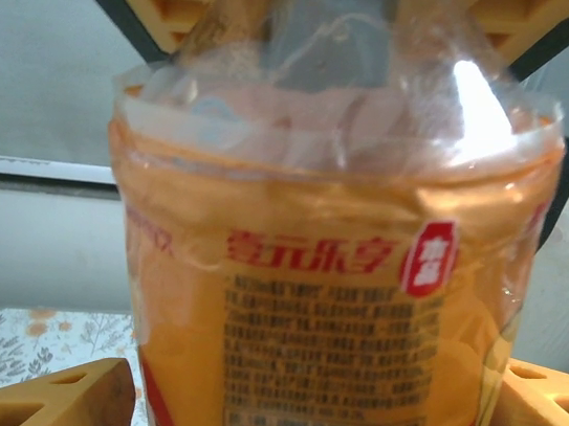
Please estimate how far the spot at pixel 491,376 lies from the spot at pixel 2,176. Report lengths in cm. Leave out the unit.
78.6
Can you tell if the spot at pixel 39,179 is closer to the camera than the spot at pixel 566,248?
No.
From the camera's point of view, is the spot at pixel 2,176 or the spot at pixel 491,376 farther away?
spot at pixel 2,176
